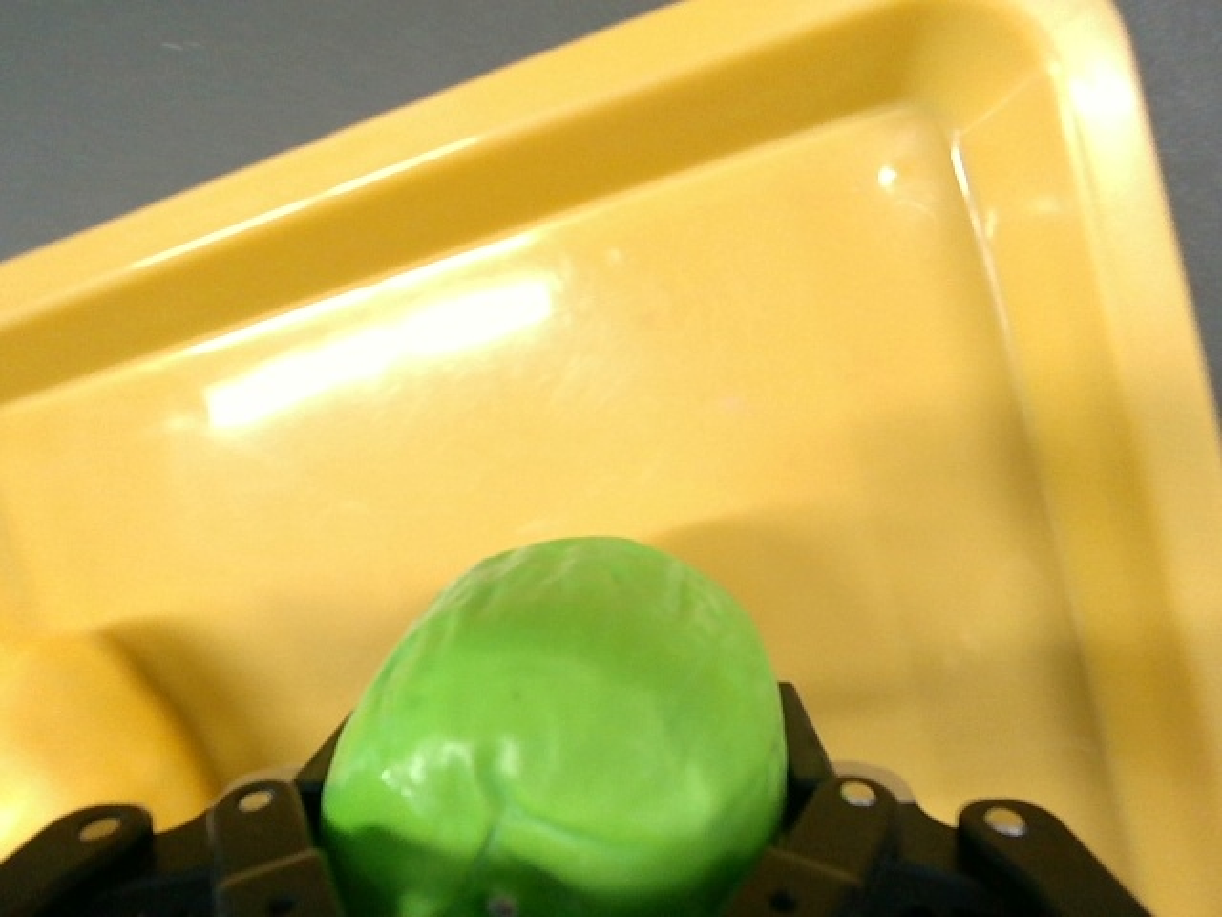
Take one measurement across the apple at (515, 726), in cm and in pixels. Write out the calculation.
Real size ≈ 6.7 cm
Edges: (346, 726), (783, 726)
Apparent size = 783 − 346 = 437 px
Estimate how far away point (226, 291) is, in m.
0.185
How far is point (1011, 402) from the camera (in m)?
0.170
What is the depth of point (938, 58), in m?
0.155
